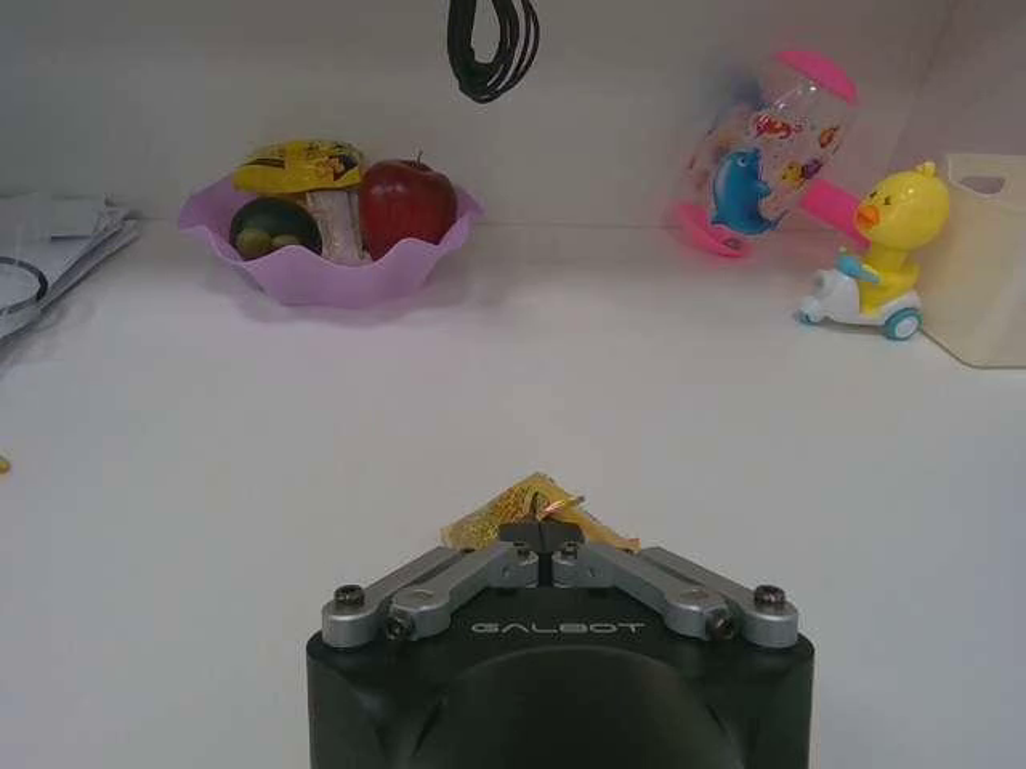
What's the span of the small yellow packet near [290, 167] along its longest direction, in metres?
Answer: 0.092 m
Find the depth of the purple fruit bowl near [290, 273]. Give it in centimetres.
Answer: 40.6 cm
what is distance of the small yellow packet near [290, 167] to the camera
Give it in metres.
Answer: 0.465 m
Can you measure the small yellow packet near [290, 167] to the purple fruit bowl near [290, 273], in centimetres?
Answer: 10.9 cm
